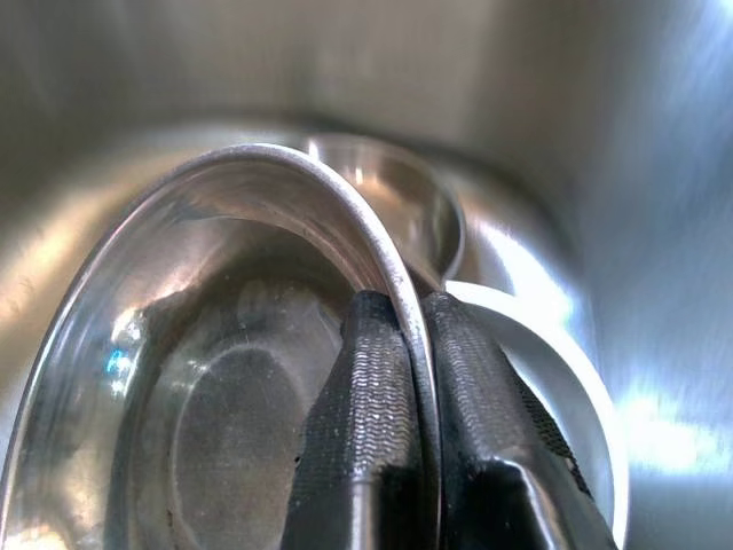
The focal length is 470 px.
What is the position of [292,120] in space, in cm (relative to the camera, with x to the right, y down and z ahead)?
(-6.3, -12.4, 38.6)

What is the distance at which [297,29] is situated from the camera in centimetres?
33.1

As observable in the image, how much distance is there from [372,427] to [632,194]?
0.238 metres

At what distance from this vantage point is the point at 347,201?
0.317ft

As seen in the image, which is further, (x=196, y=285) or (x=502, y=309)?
(x=502, y=309)

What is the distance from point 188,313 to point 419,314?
0.124 metres

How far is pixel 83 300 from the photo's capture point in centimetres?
16.8

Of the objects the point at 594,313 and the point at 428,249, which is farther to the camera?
the point at 428,249

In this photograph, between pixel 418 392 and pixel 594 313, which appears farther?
pixel 594 313

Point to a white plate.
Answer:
[566,379]

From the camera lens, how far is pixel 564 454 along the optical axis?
6.0 cm

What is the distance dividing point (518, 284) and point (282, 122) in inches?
9.10

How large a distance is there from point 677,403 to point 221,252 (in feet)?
0.639

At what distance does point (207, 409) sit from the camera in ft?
0.542

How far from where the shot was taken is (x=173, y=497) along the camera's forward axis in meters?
0.163

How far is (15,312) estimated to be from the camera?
0.310 meters

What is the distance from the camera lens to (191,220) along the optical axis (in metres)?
0.159

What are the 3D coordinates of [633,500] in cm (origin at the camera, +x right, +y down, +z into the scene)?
(12.3, 10.7, 21.3)

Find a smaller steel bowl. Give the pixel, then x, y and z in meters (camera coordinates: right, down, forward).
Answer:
(394, 190), at (0.021, -0.062, 0.362)
